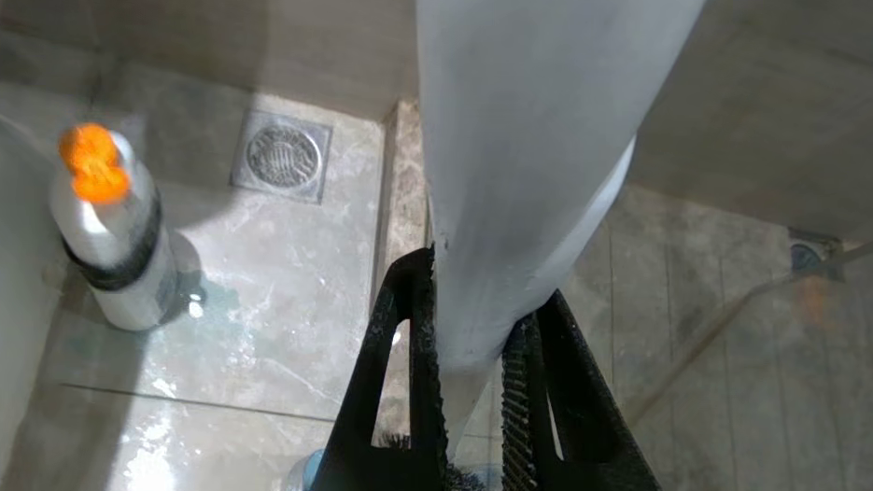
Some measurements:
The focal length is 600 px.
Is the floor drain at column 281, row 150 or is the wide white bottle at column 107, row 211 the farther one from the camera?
floor drain
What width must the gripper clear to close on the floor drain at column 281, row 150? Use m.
0.10
